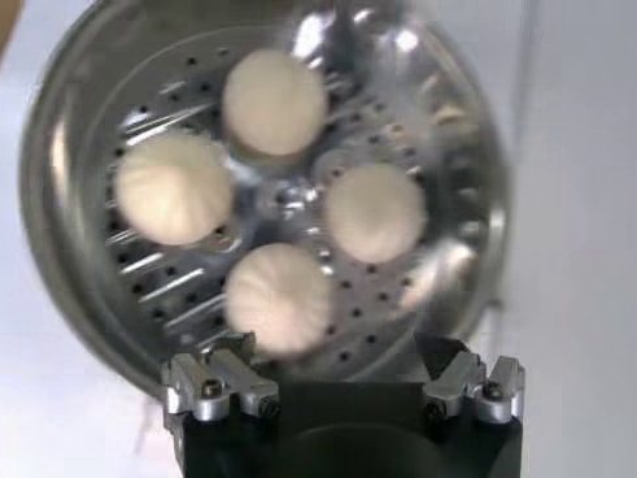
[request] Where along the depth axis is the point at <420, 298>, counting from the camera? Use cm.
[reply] roughly 32.6 cm
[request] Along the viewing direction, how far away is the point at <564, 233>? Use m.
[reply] roughly 0.556 m
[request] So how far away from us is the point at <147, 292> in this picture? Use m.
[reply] roughly 0.289 m
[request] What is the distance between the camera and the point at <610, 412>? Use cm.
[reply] roughly 52.8 cm
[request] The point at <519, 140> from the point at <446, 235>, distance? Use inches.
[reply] roughly 13.2 in
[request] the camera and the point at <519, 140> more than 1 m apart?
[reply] no
